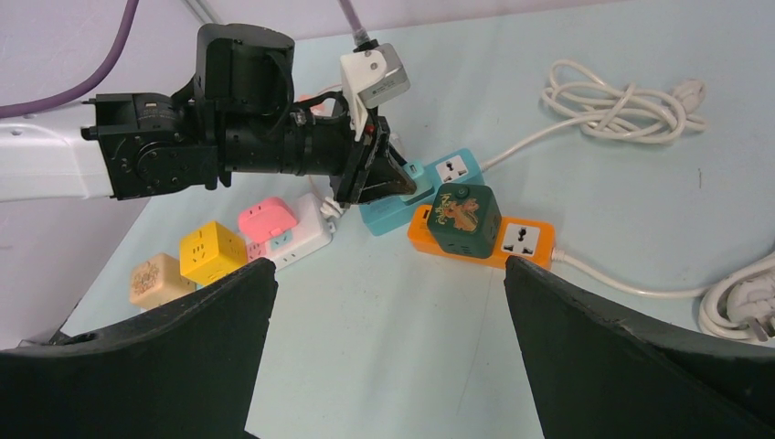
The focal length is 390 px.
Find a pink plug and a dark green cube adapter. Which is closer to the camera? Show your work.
Pink plug: at (265, 219), depth ≈ 50.7 cm
Dark green cube adapter: at (463, 219), depth ≈ 37.4 cm
Depths: 37.4 < 50.7
Answer: dark green cube adapter
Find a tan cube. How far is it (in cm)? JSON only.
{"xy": [160, 285], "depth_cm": 49.0}
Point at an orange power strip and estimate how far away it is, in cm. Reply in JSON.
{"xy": [534, 247], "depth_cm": 40.0}
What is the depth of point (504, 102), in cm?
55.5
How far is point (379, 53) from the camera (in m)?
0.32
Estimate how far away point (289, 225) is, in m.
0.53
